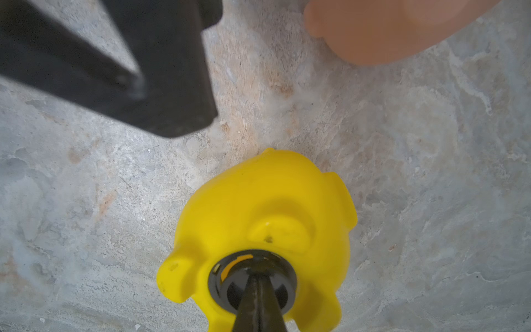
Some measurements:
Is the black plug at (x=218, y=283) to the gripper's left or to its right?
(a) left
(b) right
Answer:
a
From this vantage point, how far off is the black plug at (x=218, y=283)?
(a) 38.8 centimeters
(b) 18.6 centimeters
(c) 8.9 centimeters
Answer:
c
